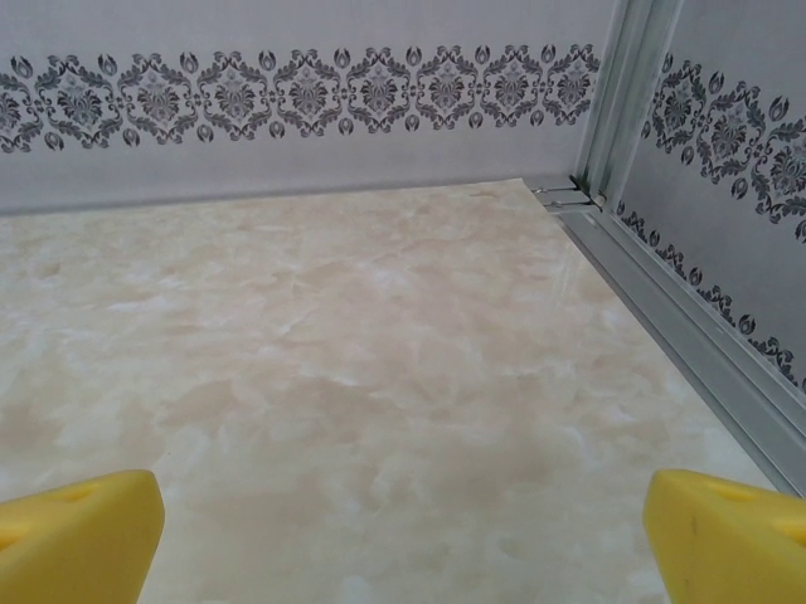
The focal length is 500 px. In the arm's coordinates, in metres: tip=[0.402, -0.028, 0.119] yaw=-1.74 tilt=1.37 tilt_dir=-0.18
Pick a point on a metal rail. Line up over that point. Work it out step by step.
Metal rail: pixel (668, 296)
Going straight down, the gripper lands: below the image
Gap right in the image ≈ 0.193 m
Gap up in the image ≈ 0.225 m
Image right, in the arm's axes = (cos(yaw), sin(yaw)) = (cos(-1.74), sin(-1.74)) = (-0.168, -0.986)
Image up, in the arm's axes = (-sin(yaw), cos(yaw)) = (0.986, -0.168)
Move = gap right · image right + gap up · image up = 0.193 · (-0.168, -0.986) + 0.225 · (0.986, -0.168) = (0.189, -0.228) m
New position = tip + move = (0.402, -0.028) + (0.189, -0.228) = (0.591, -0.256) m
Distance to move = √(0.189² + (-0.228)²) = 0.296 m
Already lined up (within 0.02 m)? 0.296 ≥ 0.02, so no
